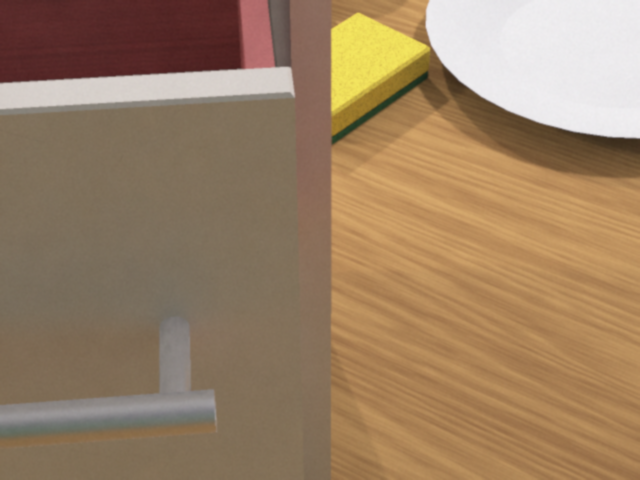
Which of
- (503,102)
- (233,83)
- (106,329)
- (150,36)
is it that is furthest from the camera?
(503,102)

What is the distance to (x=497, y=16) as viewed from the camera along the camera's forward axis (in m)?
0.90

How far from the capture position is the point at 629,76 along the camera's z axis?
2.785 feet

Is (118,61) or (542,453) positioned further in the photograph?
(542,453)

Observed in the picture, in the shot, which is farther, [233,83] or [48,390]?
[48,390]

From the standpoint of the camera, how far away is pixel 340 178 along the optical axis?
0.78 m

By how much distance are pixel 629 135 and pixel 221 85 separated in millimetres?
532

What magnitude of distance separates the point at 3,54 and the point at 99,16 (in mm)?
39

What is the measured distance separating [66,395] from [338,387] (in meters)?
0.32

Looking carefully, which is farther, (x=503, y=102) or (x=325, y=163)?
(x=503, y=102)

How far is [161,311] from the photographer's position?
1.079 feet

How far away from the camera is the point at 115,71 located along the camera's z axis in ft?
1.51

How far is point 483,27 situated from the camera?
88.7cm

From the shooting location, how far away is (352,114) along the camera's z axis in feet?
2.63

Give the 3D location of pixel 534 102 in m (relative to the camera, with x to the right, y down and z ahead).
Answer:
(0.141, -0.090, 0.815)

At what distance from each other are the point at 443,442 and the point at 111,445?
29.2 cm

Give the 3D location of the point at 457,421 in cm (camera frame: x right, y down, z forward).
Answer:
(7.1, 9.3, 63.6)

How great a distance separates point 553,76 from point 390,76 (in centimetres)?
11.9

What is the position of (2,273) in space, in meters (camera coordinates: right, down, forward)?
(-0.080, 0.008, 0.314)

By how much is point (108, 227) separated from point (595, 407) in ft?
1.30

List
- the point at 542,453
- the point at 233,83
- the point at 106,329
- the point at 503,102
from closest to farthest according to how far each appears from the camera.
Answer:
1. the point at 233,83
2. the point at 106,329
3. the point at 542,453
4. the point at 503,102

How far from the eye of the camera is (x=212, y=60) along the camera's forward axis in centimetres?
46.1

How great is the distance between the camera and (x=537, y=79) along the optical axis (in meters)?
0.85
